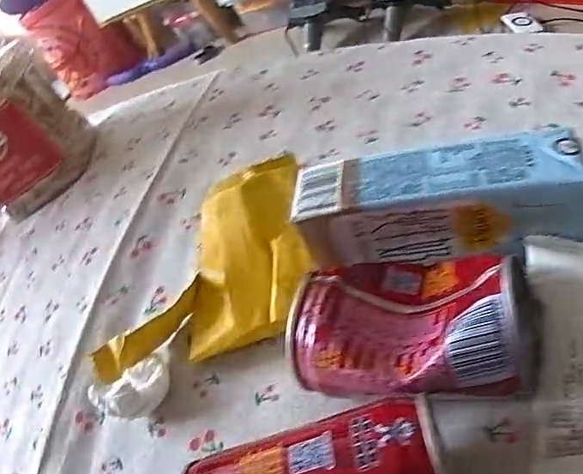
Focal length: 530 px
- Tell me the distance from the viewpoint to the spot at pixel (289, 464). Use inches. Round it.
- I'd say 6 inches.
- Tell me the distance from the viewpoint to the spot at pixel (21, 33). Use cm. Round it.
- 136 centimeters.
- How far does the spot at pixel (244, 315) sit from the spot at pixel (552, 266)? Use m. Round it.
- I get 0.13 meters.
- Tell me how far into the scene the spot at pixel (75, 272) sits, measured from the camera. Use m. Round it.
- Close to 0.33 meters.
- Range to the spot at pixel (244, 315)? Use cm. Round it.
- Maybe 24 centimeters.
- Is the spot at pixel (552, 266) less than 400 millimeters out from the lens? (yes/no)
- yes
